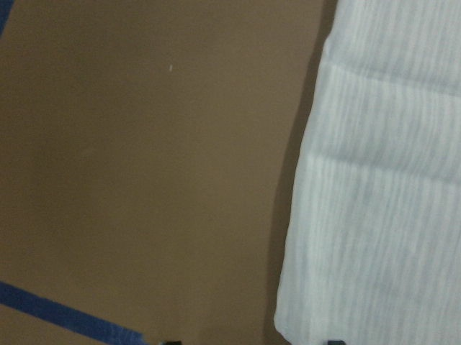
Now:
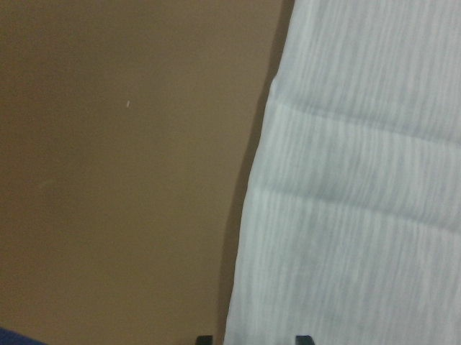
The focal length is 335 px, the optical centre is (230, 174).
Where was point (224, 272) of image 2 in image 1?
[274, 243]
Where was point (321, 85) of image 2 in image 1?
[378, 46]
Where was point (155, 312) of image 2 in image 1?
[203, 283]
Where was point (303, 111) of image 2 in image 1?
[358, 73]
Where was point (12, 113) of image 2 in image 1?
[50, 78]
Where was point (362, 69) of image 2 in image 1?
[421, 28]
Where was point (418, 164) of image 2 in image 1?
out of view
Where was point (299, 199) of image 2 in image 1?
[354, 166]
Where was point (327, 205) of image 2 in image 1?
[384, 172]
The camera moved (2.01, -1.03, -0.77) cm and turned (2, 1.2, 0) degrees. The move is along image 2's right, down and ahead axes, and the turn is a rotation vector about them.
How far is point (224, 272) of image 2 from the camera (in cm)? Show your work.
In image 1: (274, 243)
Lens distortion: small
With the camera's turn undone = (274, 243) rotated by (-2, -1.2, 0) degrees = (267, 255)
Disparity in x = 267 − 224 = 43 px
Pixels from centre = 267 − 230 = 37 px
Depth = (focal length × move right − pixels from centre × move ahead) / disparity = (335 × 2.01 − 37 × (-0.77)) / 43 = (673.35 − (-28.49)) / 43 = 701.84 / 43 = 16.3 cm
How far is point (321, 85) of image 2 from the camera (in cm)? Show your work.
In image 1: (378, 46)
Lens distortion: small
With the camera's turn undone = (378, 46) rotated by (-2, -1.2, 0) degrees = (368, 60)
Disparity in x = 368 − 321 = 47 px
Pixels from centre = 368 − 230 = 138 px
Depth = (focal length × move right − pixels from centre × move ahead) / disparity = (335 × 2.01 − 138 × (-0.77)) / 47 = (673.35 − (-106.26)) / 47 = 779.61 / 47 = 16.6 cm
